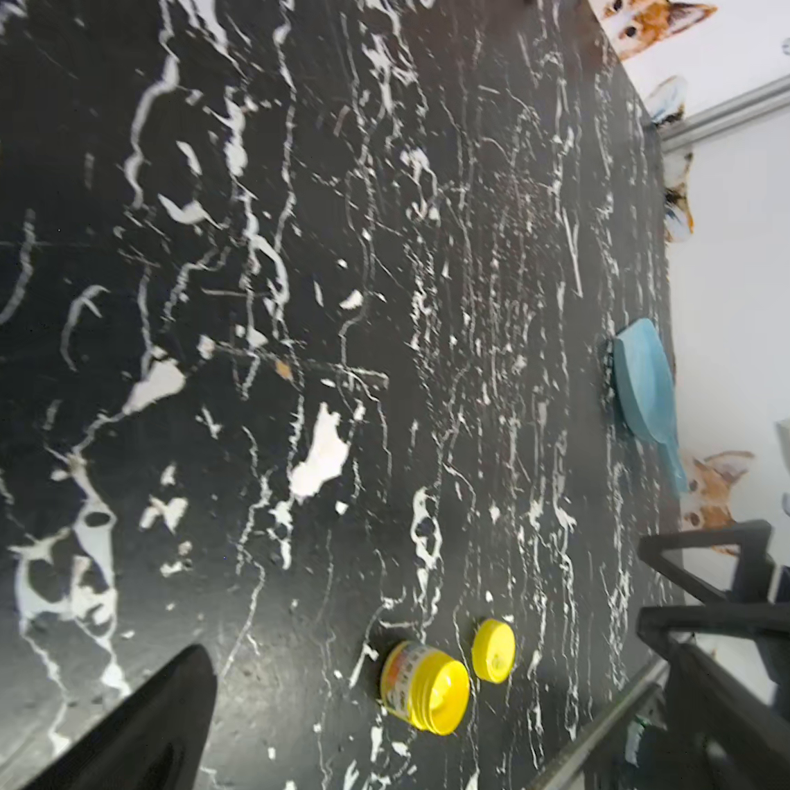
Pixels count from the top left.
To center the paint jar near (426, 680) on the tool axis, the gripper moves 0.3 in left and 4.6 in down.
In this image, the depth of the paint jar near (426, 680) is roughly 8.5 in.
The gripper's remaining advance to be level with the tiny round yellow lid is 5.2 in.
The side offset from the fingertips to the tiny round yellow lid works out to 1.3 in right.
